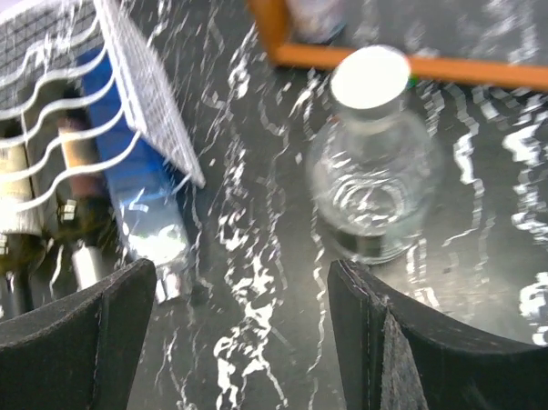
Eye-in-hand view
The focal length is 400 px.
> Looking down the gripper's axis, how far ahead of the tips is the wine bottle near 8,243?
About 18.0 centimeters.
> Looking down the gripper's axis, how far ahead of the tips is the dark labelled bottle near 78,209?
About 19.9 centimeters.
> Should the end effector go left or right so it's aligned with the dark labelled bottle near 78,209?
left
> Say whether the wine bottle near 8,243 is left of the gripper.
Yep
